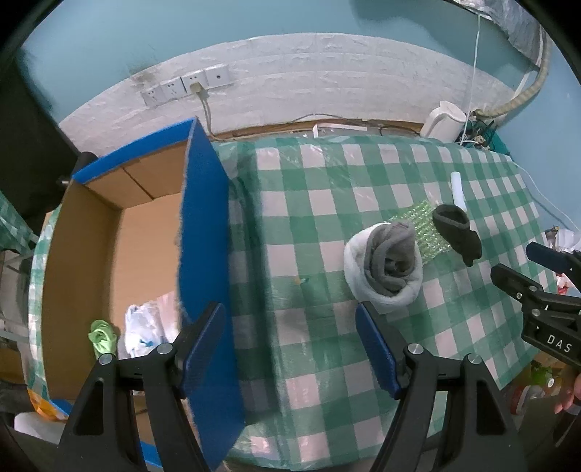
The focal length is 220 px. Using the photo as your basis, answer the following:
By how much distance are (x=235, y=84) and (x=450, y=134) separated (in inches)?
31.00

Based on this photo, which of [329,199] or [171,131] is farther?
[329,199]

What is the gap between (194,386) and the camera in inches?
2.58

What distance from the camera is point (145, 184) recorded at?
0.825 ft

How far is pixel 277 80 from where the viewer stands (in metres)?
0.604

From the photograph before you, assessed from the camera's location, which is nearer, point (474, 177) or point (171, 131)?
point (171, 131)

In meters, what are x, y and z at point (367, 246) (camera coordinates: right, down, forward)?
(0.070, 0.002, 0.192)

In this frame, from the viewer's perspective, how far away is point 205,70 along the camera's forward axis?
1.710 ft

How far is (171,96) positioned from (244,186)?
663 millimetres

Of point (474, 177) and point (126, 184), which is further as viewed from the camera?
point (474, 177)

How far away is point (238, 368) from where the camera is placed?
0.649 feet

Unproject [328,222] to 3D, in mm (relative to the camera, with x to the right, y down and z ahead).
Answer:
(47, -27, 259)

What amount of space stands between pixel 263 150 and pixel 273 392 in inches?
11.32

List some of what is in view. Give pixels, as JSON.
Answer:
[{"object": "cardboard box", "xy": [84, 254]}, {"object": "green cloth", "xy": [102, 336]}]

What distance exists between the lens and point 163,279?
242 mm

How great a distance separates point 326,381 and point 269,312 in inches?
3.64

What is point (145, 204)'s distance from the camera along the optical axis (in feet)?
0.935

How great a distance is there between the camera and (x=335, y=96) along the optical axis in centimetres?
67.8
